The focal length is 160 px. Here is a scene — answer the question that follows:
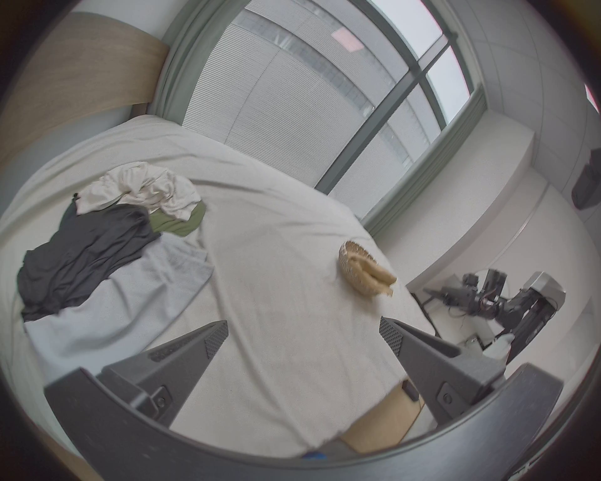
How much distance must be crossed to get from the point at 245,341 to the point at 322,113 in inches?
60.06

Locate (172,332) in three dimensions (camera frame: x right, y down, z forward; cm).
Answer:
(-21.6, 15.6, 20.6)

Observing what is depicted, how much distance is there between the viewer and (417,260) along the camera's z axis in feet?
5.487

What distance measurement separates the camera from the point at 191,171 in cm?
52.1

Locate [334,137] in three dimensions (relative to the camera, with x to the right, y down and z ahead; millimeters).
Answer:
(314, -932, 1290)

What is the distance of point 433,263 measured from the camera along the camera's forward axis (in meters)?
1.539

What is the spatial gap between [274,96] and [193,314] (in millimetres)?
1379

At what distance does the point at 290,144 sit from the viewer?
1.232 m

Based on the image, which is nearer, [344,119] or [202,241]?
[202,241]

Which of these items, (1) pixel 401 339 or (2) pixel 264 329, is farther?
(2) pixel 264 329

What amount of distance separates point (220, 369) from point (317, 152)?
5.112ft

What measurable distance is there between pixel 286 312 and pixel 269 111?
52.07 inches

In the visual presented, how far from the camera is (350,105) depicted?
1.100 m

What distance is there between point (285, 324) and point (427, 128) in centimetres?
214.6

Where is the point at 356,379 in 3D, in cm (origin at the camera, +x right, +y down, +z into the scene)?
(14.8, 36.3, 32.9)

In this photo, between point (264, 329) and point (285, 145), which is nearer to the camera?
point (264, 329)

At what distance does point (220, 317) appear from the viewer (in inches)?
11.00

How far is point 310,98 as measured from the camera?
3.292 ft

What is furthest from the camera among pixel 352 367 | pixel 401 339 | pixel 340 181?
pixel 340 181

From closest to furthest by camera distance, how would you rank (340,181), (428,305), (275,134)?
1. (275,134)
2. (340,181)
3. (428,305)

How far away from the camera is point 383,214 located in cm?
181.9

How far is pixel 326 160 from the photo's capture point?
56.48 inches

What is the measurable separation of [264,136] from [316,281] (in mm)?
1177
